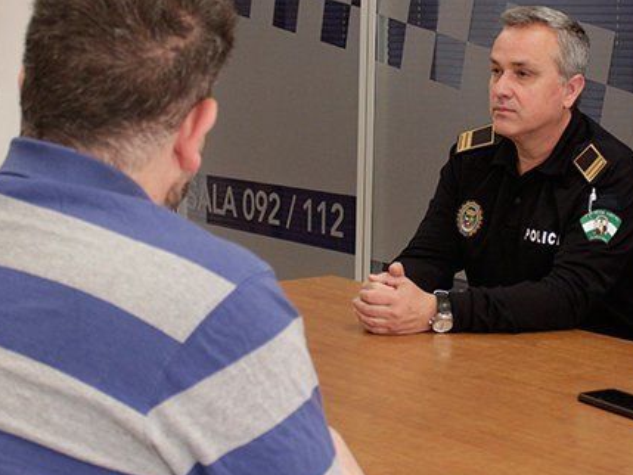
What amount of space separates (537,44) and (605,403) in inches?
51.4

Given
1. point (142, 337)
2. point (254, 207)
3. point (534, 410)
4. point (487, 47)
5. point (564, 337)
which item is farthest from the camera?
point (254, 207)

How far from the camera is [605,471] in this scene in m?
1.90

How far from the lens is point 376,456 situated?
6.46 ft

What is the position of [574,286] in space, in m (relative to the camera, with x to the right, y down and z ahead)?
(0.56, 0.11, 3.00)

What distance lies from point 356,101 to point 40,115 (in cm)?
379

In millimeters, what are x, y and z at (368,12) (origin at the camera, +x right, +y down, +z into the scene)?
(185, -802, 5025)

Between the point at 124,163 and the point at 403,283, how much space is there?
150 centimetres

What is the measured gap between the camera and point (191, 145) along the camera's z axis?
142cm

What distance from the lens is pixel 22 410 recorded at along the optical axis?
1.23 meters

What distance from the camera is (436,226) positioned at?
11.3 feet

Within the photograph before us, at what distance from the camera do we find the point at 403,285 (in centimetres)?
282

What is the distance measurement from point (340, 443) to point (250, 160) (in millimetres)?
4017

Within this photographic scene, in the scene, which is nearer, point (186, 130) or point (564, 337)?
point (186, 130)

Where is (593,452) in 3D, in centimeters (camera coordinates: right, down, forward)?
(40, 31, 199)

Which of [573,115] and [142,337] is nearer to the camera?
[142,337]

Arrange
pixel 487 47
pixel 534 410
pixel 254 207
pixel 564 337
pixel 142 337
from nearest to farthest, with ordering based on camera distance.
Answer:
pixel 142 337 → pixel 534 410 → pixel 564 337 → pixel 487 47 → pixel 254 207

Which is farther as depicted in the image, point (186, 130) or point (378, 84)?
point (378, 84)

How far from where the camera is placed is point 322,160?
17.3ft

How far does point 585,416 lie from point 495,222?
1.18m

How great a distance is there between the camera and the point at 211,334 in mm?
1234

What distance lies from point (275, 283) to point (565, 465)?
31.2 inches

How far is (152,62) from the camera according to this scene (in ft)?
4.45
